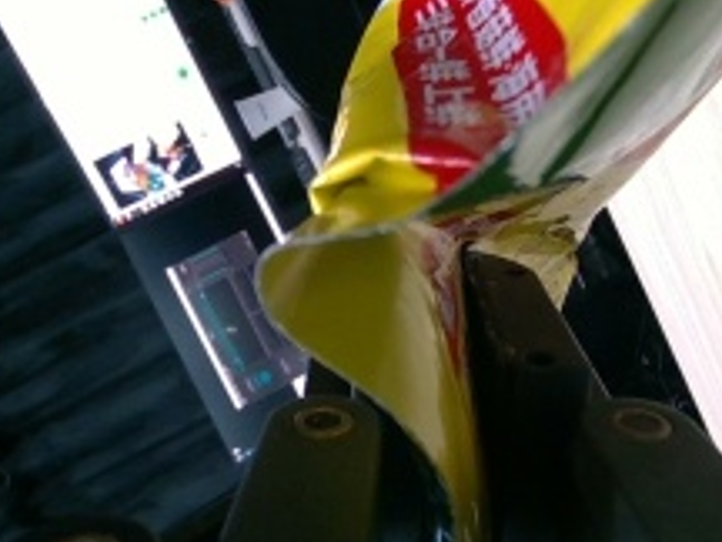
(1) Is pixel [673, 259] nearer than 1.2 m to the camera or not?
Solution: Yes.
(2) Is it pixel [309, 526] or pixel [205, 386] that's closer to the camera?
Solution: Pixel [309, 526].
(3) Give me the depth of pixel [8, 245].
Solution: Around 2.38 m.
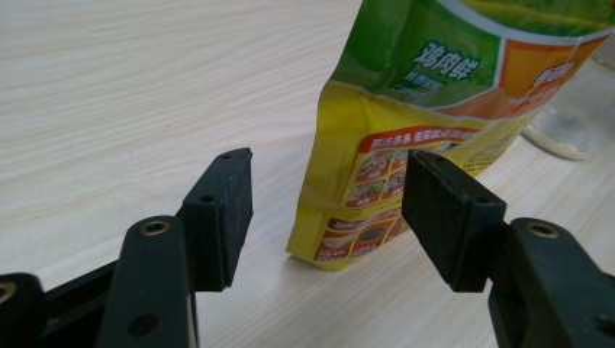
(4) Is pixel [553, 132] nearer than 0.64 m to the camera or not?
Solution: Yes.
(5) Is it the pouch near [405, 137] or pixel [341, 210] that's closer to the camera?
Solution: The pouch near [405, 137].
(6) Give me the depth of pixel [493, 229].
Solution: Around 0.08 m.
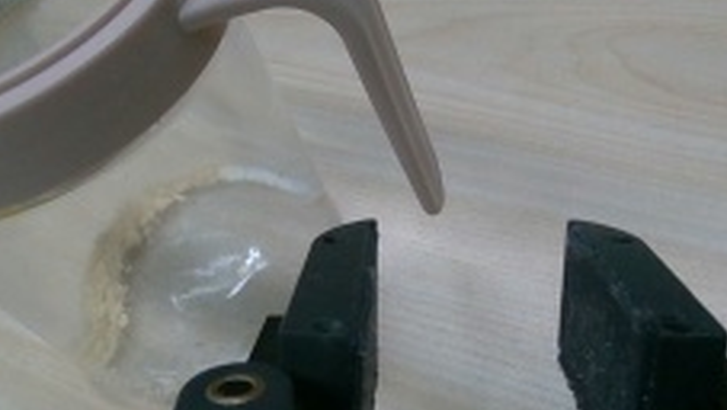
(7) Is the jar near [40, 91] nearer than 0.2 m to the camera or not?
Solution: Yes.
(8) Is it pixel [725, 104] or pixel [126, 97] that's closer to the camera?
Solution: Pixel [126, 97].
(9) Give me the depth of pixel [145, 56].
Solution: Around 0.11 m.
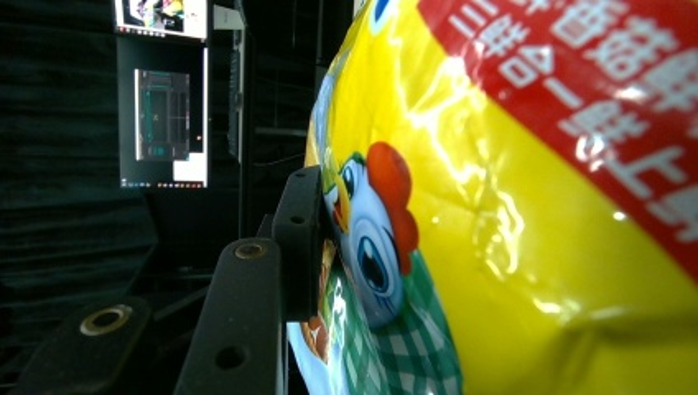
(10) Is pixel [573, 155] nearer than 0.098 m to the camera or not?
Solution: Yes.
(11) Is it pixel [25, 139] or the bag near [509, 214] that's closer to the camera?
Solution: The bag near [509, 214].
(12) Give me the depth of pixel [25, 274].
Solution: Around 1.99 m.
